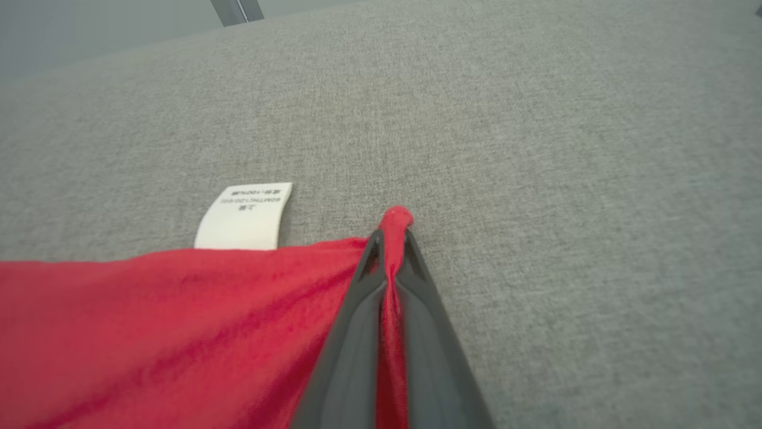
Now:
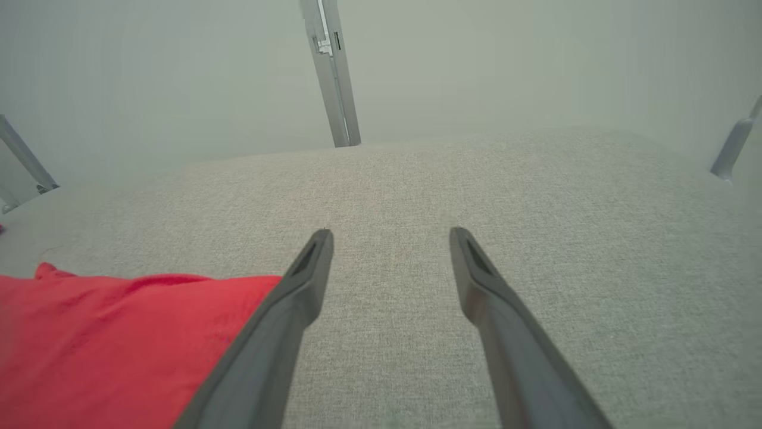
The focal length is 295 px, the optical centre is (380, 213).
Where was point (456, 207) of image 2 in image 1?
[361, 179]
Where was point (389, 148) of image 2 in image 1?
[259, 26]
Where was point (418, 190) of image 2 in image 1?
[281, 131]
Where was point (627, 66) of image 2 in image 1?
out of view
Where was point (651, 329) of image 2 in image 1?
out of view
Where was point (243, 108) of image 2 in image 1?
out of view
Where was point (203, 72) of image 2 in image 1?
out of view
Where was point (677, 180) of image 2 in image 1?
out of view
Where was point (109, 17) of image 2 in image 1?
out of view
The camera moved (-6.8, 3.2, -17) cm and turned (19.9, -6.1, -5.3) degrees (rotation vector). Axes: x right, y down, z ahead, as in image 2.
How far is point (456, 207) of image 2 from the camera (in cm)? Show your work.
In image 1: (361, 179)
Lens distortion: small
Without the rotation = (361, 179) rotated by (-19.9, 6.1, 5.3) degrees = (391, 283)
Disparity in y = 283 - 207 = 76 px
Pixels from centre = 283 - 213 = 70 px
Depth = (focal length · move down - pixels from centre · move ahead) / disparity = (295 · 3.2 - 70 · (-17)) / 76 = (944 - (-1190)) / 76 = 2134 / 76 = 28.1 cm
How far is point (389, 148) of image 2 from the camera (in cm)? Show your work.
In image 1: (259, 26)
Lens distortion: small
Without the rotation = (259, 26) rotated by (-19.9, 6.1, 5.3) degrees = (319, 144)
Disparity in x = 319 - 389 = -70 px
Pixels from centre = 319 - 380 = -61 px
Depth = (focal length · move right - pixels from centre · move ahead) / disparity = (295 · (-6.8) - (-61) · (-17)) / (-70) = (-2006 - 1037) / (-70) = -3043 / (-70) = 43.5 cm
